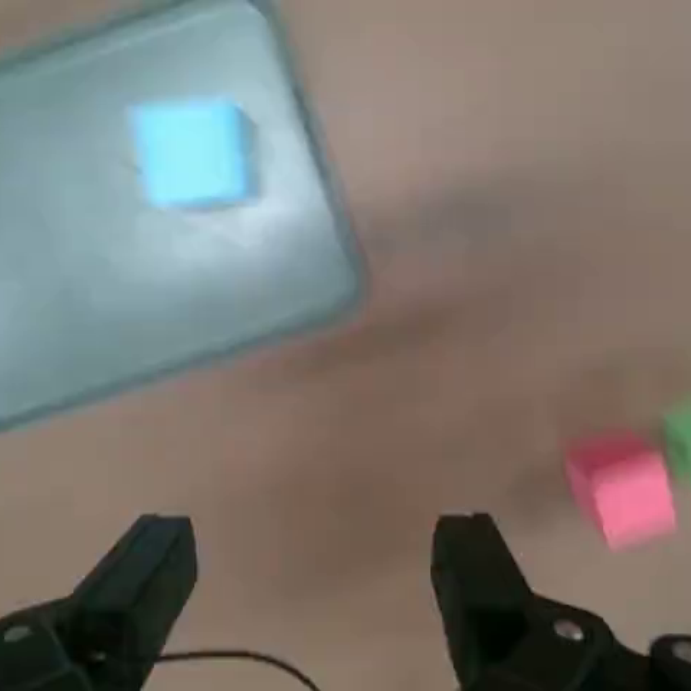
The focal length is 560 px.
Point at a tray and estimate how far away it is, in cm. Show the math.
Pixel: (62, 288)
Edges: (45, 45), (157, 378)
Apparent span = sqrt((157 - 45)^2 + (378 - 45)^2) = 351 px
Actual span: about 25.1 cm
Depth = focal length * actual span / apparent span = 560 * 25.1 / 351 = 40.0 cm
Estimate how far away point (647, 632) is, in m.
0.552
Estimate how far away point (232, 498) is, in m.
0.487
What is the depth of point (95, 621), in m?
0.097
